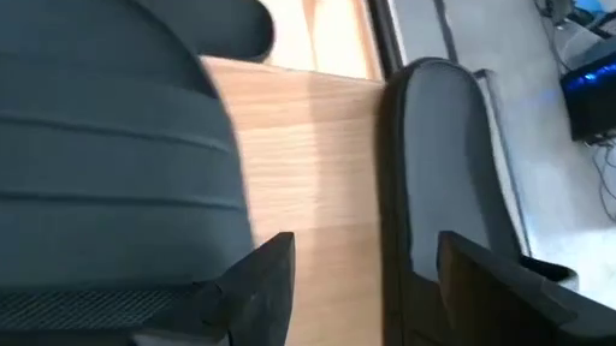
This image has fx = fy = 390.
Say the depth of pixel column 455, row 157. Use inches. 8.5 inches
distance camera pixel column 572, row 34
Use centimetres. 266.7 centimetres
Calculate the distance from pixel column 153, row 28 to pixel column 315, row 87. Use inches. 3.5 inches
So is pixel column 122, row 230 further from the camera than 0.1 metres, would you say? yes
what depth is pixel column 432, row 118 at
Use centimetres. 21.5 centimetres
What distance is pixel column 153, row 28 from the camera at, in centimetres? 15.7 centimetres
